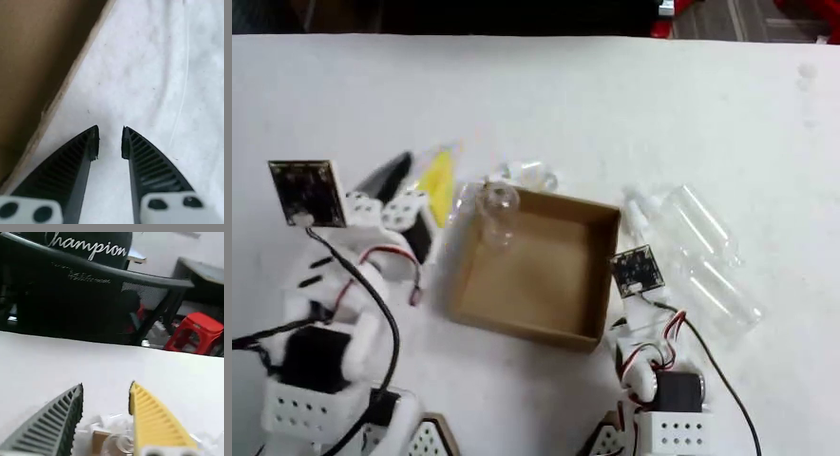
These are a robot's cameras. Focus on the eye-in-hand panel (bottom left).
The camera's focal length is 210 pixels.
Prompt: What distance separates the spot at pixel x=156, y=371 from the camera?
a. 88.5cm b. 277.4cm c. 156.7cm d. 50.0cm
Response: d

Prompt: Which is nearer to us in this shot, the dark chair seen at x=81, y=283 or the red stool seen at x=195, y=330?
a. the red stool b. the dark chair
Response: b

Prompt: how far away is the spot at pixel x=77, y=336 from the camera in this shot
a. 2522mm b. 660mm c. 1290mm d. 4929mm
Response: b

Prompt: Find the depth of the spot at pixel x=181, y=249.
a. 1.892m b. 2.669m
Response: a

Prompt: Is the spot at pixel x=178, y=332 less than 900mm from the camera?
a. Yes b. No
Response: b

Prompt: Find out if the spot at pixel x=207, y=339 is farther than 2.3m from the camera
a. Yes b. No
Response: b

